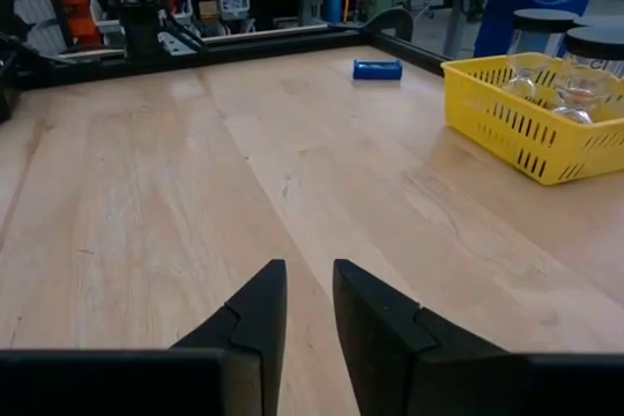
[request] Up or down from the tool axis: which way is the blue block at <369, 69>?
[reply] up
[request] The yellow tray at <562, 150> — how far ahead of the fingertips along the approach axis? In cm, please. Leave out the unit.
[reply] 16.3
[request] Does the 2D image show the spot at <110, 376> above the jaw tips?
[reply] no
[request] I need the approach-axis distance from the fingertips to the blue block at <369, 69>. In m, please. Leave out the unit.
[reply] 0.423
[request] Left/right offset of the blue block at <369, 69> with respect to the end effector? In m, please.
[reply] right: 0.112
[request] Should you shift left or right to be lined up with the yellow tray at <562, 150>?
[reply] right
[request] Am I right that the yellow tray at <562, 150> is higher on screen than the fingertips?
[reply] yes
